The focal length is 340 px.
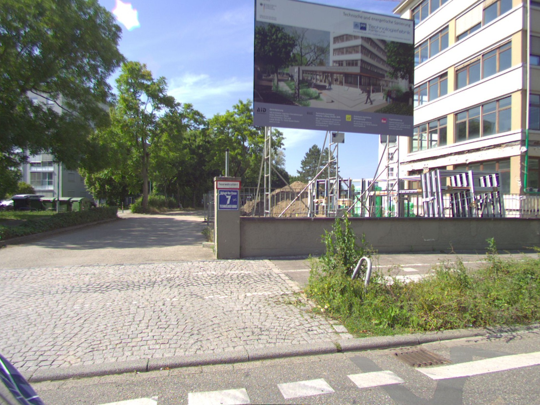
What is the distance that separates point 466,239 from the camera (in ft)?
32.8

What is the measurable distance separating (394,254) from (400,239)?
0.92 metres

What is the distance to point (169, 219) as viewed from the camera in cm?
2718

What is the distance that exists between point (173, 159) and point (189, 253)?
3159 centimetres

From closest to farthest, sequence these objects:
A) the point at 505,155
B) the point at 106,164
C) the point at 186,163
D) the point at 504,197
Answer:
the point at 504,197
the point at 106,164
the point at 505,155
the point at 186,163

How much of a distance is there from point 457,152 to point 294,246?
24.0 meters

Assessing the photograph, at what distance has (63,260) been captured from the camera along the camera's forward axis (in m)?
7.88

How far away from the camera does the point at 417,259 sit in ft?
27.2

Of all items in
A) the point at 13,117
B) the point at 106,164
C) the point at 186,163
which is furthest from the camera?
the point at 186,163

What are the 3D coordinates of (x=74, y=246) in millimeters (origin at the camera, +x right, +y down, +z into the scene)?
(-5902, 1297, 10196)

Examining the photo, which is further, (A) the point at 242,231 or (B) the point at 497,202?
(B) the point at 497,202

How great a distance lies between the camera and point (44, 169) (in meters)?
57.2

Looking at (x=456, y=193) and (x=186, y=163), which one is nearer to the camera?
(x=456, y=193)

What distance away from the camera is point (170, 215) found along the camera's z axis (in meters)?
34.0

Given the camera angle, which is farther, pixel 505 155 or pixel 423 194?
pixel 505 155

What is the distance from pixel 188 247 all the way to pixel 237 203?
2.85m

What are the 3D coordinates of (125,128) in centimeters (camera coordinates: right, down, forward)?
(-1286, -639, 3005)

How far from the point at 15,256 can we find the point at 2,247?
1.81 meters

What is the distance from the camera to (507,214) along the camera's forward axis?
11814 millimetres

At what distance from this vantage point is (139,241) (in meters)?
11.7

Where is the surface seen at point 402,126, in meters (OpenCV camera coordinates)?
(3.98, -2.22, 10.11)

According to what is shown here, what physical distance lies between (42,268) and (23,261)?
980 millimetres

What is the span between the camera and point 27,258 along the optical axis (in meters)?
8.10
